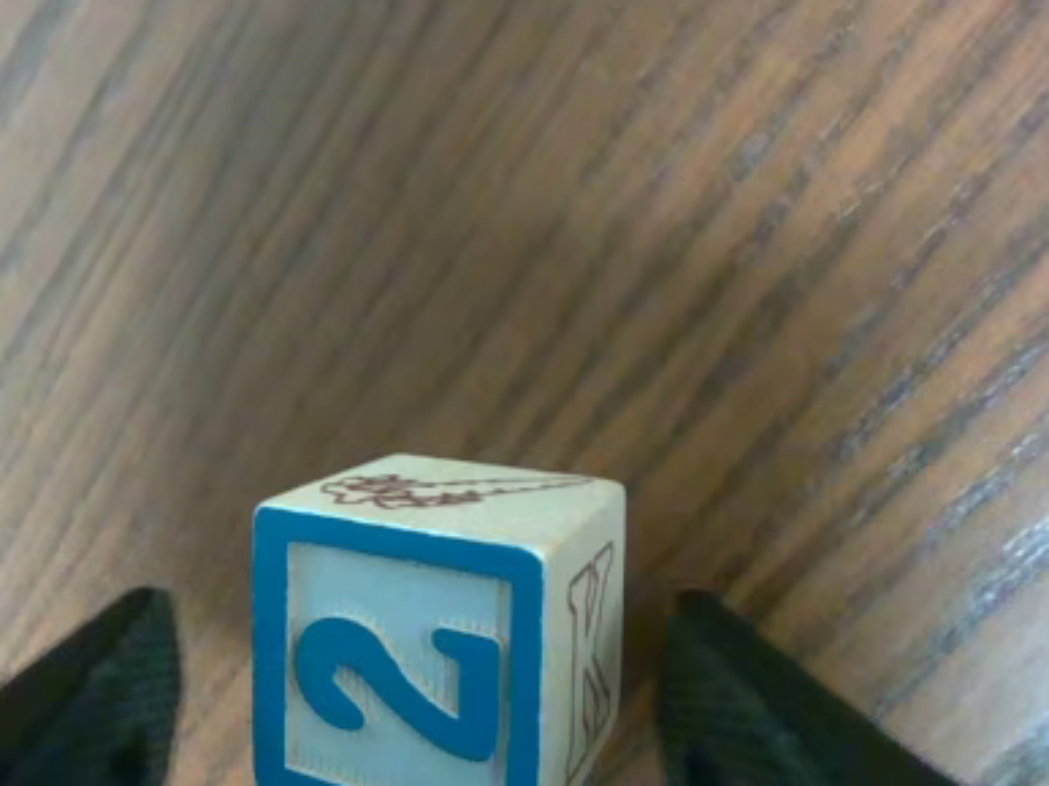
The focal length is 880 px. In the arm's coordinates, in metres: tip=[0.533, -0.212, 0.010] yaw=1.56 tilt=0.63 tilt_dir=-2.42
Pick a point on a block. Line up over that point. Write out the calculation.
Block: at (435, 565)
Spot straight below the gripper: (403, 634)
Error right in the image ≈ 0.010 m
Error up in the image ≈ 0.013 m
Image right, in the arm's axes = (cos(yaw), sin(yaw)) = (cos(1.56), sin(1.56)) = (0.011, 1.000)
Image up, in the arm's axes = (-sin(yaw), cos(yaw)) = (-1.000, 0.011)
Move = error right × image right + error up × image up = 0.010 × (0.011, 1.000) + 0.013 × (-1.000, 0.011) = (-0.013, 0.010) m
New position = tip + move = (0.533, -0.212) + (-0.013, 0.010) = (0.520, -0.202) m
Length of the move = √((-0.013)² + 0.010²) = 0.016 m
Already lined up (within 0.02 m)? 0.016 < 0.02, so yes
